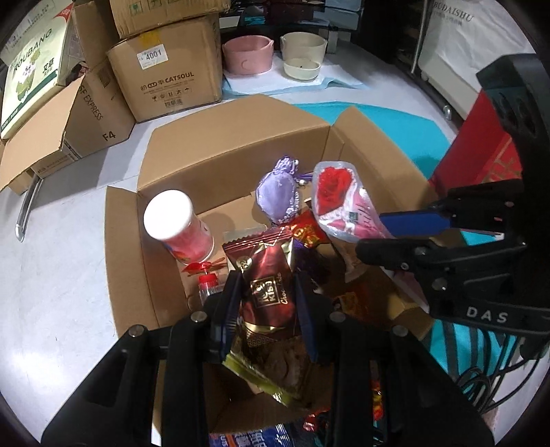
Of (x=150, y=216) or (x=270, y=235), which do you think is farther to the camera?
(x=150, y=216)

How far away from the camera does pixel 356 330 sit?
69 mm

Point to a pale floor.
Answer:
[62, 275]

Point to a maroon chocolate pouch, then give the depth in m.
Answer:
(270, 292), 0.124 m

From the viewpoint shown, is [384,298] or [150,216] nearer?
[150,216]

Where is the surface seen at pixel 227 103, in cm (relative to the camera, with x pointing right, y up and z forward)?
(-7.2, 20.1, 32.0)

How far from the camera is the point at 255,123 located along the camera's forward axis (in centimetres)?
23.0

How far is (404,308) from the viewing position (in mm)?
193

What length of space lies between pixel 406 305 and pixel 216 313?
0.22 metres

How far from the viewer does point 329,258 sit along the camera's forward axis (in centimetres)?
22.9

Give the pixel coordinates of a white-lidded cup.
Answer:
(175, 220)

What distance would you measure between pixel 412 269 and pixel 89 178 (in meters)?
0.53

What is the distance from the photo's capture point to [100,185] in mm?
312

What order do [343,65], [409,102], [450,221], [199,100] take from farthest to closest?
[343,65] → [409,102] → [199,100] → [450,221]

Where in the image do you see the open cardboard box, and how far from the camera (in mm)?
(234, 155), 212 mm

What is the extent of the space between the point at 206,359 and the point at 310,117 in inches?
10.02

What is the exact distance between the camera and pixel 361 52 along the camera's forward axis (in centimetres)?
64.3

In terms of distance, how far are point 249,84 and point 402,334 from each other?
0.54m

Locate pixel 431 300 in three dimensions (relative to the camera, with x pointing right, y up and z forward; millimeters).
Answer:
(82, -40, 77)

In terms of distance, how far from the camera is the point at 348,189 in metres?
0.15

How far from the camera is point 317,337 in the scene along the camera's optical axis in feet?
0.24
